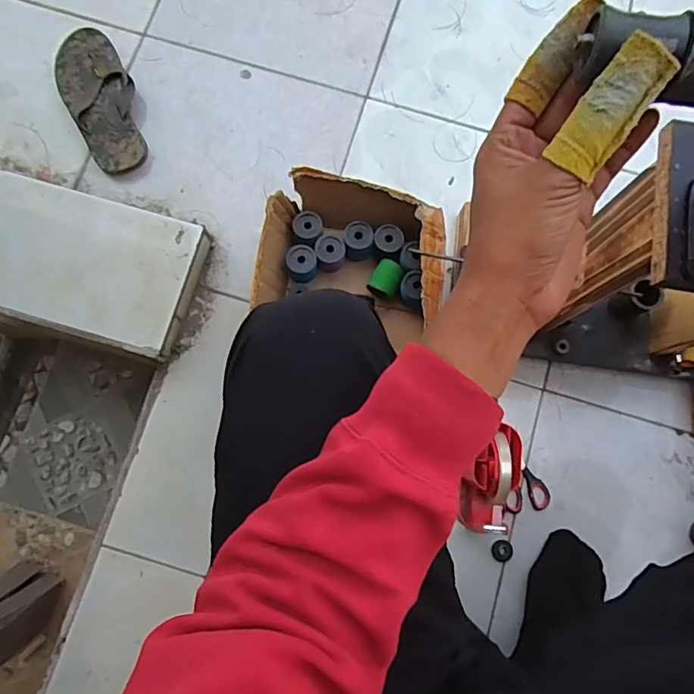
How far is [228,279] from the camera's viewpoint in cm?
81.8

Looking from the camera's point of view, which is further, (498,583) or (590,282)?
(498,583)

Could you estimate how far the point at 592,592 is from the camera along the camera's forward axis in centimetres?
69.9

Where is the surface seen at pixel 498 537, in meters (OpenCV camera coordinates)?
(0.219, 0.274, 0.746)

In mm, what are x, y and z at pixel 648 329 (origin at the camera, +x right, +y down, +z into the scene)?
(429, -24, 738)

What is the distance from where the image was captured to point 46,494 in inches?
35.55

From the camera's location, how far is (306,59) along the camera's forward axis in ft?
2.936

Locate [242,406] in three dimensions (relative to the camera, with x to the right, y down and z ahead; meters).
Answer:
(-0.089, 0.051, 0.441)

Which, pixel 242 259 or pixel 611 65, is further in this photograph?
pixel 242 259

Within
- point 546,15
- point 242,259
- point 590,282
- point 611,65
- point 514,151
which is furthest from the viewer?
point 546,15

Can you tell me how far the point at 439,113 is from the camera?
2.855ft

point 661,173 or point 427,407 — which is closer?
point 427,407

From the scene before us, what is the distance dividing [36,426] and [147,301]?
0.365m

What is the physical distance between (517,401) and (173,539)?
0.543 metres

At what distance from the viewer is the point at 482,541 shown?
29.61 inches

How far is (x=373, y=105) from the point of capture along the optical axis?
2.888ft

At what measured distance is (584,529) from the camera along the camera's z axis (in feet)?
2.470

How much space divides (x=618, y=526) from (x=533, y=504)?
0.425 ft

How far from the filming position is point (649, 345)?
2.405 ft

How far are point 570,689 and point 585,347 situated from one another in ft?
1.519

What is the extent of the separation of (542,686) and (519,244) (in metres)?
0.362

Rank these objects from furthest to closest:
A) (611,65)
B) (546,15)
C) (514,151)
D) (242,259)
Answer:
1. (546,15)
2. (242,259)
3. (514,151)
4. (611,65)

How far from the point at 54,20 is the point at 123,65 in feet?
0.488
